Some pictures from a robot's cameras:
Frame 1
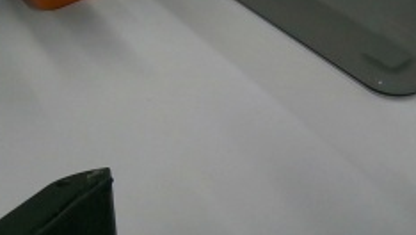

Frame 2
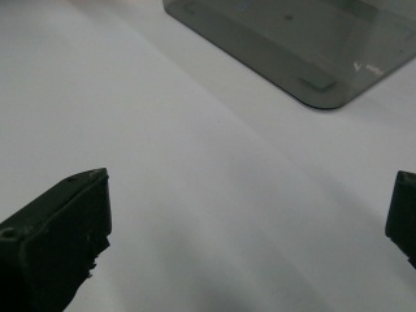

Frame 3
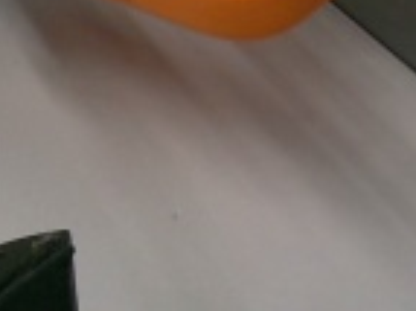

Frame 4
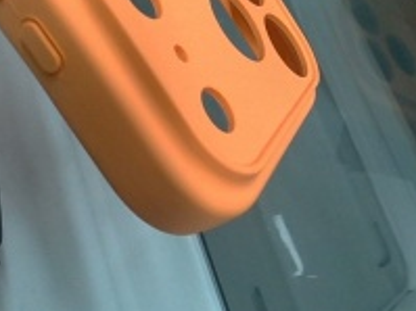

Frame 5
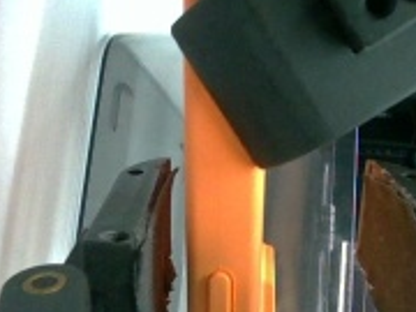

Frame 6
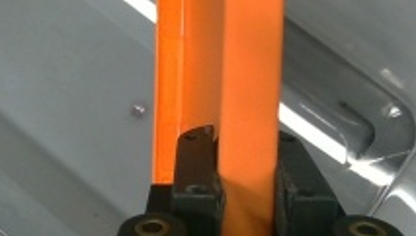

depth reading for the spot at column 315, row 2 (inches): 8.3
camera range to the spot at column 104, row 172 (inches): 7.6
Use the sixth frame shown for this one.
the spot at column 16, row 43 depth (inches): 8.0
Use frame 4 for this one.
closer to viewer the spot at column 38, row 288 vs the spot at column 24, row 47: spot at column 24, row 47
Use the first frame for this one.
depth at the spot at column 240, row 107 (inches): 8.0
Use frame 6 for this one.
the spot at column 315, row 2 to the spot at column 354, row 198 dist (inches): 3.8
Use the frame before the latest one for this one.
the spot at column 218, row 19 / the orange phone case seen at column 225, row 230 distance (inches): 1.0
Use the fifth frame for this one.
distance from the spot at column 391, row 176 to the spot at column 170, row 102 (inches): 8.5
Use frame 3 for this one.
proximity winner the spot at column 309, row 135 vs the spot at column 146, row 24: spot at column 309, row 135
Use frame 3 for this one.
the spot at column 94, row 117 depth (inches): 8.6
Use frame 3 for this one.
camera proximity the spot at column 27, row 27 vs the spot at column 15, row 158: spot at column 15, row 158
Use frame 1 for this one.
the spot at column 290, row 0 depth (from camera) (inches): 10.5
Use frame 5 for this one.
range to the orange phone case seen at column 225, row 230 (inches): 2.3
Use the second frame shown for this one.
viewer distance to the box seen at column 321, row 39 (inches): 9.6
